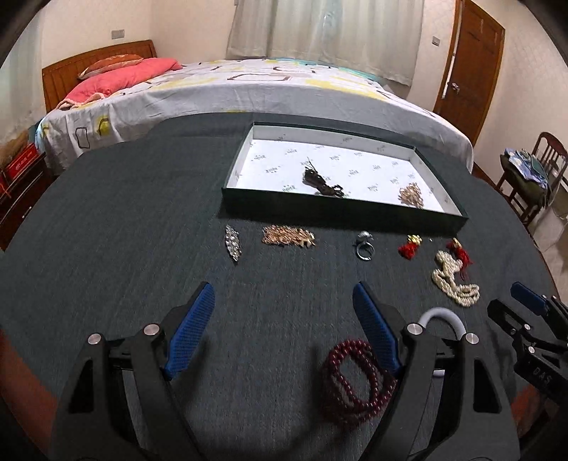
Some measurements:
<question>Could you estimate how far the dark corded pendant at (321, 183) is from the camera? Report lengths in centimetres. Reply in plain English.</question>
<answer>The depth at the dark corded pendant at (321, 183) is 27.7 cm.</answer>
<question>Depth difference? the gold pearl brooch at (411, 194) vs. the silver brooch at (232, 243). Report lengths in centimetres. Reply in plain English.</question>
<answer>The additional distance from the camera to the gold pearl brooch at (411, 194), beyond the silver brooch at (232, 243), is 7.3 cm.</answer>
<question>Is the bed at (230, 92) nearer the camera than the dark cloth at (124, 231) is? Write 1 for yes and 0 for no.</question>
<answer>0</answer>
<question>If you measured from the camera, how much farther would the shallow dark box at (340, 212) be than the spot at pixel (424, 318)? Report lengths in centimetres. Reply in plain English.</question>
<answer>Taking the spot at pixel (424, 318) as the reference, the shallow dark box at (340, 212) is farther away by 7.2 cm.</answer>
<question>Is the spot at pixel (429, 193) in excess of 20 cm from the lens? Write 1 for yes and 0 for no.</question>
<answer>1</answer>
